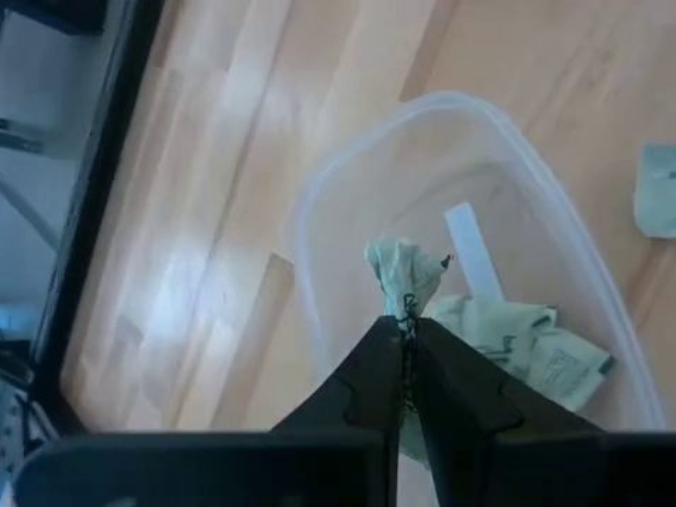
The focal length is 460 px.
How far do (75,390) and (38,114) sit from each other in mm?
2633

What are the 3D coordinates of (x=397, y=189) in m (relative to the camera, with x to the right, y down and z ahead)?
(0.027, -0.029, 0.205)

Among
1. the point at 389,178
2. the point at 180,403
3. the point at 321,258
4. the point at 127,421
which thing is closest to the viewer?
the point at 389,178

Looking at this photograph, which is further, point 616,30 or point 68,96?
point 68,96

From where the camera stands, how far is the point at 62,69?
2328 mm

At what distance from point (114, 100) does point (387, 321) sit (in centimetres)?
32.4

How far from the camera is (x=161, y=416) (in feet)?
0.985

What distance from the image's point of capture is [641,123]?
148 millimetres

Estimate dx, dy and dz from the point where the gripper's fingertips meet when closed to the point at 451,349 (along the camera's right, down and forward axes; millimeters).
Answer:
(5, -2, -24)

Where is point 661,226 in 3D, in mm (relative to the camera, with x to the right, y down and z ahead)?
(102, -9, 137)

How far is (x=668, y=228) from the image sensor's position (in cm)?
13.5

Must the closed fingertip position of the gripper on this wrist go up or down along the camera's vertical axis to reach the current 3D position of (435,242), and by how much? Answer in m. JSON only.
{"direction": "up", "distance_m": 0.025}

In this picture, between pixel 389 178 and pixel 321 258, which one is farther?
pixel 321 258

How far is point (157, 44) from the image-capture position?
335 mm

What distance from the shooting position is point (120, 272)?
1.125 ft

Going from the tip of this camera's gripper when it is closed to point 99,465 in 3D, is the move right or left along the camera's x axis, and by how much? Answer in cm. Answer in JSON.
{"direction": "left", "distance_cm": 3.6}

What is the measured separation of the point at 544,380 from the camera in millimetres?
155

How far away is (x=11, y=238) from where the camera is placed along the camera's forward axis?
2583mm

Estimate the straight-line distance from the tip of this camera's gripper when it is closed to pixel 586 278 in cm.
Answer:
8.5

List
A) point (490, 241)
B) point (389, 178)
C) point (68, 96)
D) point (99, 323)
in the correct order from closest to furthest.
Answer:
point (490, 241)
point (389, 178)
point (99, 323)
point (68, 96)

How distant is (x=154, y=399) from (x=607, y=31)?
318 millimetres

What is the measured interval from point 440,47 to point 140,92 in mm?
243

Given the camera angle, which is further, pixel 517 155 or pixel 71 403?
pixel 71 403

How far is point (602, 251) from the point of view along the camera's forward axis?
0.152m

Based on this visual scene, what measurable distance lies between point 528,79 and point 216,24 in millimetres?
210

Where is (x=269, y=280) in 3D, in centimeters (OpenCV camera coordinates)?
(-3.6, 1.5, 24.9)
